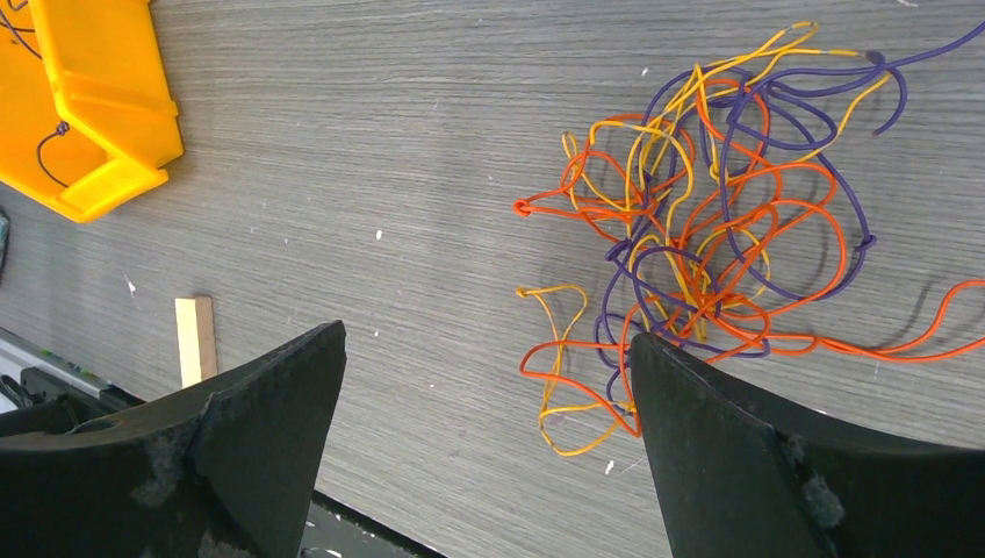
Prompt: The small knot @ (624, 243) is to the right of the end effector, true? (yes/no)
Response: yes

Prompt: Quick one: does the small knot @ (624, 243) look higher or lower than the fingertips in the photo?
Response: higher

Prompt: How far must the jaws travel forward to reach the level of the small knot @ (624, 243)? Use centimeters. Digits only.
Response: 8.7

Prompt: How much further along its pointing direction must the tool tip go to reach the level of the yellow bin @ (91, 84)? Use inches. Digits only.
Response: 8.7

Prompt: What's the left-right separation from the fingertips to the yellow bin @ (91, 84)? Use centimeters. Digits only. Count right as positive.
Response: -26.1

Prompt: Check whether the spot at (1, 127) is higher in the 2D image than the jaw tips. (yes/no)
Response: yes

